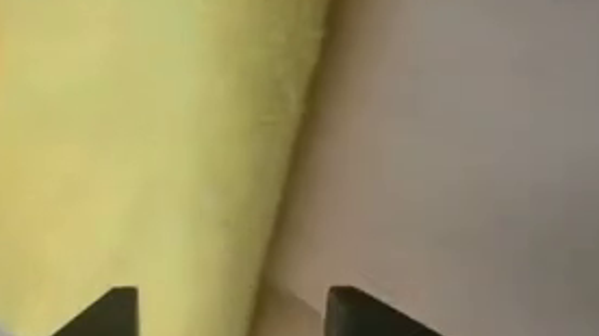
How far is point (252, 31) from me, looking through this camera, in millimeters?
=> Roughly 147 millimeters from the viewpoint.
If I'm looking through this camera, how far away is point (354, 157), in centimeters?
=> Looks like 14.9 centimeters.
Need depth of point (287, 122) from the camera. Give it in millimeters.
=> Estimated at 153 millimeters.
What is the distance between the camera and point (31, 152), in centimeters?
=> Looks like 21.4 centimeters.
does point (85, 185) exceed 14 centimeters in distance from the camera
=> Yep.
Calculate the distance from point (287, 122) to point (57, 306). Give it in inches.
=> Roughly 4.3 inches.
